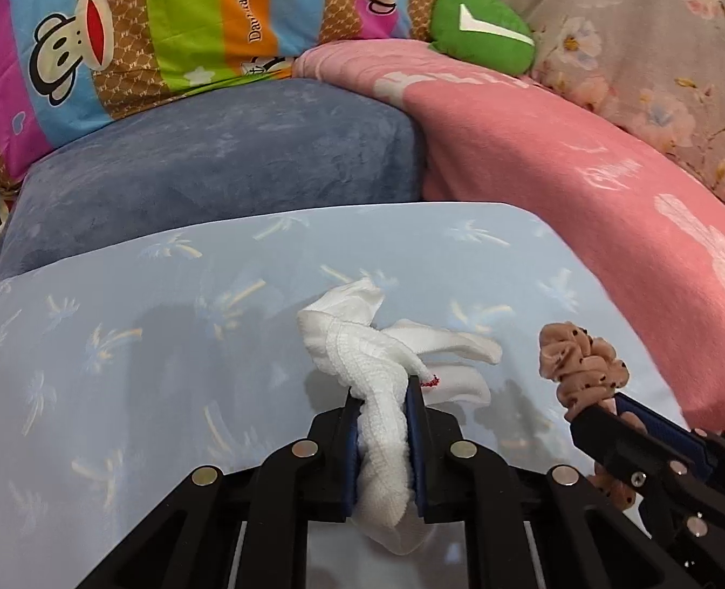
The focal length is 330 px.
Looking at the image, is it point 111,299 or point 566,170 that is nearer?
point 111,299

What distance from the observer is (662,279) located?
26.1cm

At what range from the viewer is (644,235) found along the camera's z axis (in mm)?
271

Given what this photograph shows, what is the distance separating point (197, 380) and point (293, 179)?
0.339 metres

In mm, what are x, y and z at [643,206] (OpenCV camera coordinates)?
(341, -112, 288)

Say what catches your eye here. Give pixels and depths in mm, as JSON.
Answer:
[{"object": "white sock", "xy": [375, 359], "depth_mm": 109}, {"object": "light blue palm-print pillow", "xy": [138, 359], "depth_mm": 171}, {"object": "pink blanket", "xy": [623, 176], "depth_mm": 348}, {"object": "scrunchie", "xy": [580, 364], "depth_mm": 106}, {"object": "green plush", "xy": [480, 30], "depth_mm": 715}, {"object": "grey-blue cushion", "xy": [219, 165], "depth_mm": 371}]

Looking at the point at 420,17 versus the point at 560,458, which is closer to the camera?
the point at 560,458

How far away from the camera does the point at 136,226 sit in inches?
12.35

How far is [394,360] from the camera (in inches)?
4.54

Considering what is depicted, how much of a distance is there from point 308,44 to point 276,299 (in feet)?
2.526

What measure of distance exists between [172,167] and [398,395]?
0.399 metres

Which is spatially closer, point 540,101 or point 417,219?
point 417,219

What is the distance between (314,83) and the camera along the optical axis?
2.036ft

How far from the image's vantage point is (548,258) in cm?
26.7

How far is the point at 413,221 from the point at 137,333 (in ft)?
0.763

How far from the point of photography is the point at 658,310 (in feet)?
0.901

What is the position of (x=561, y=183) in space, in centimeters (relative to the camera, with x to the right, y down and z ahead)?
(24.3, -14.0, 34.1)

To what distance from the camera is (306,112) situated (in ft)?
1.614
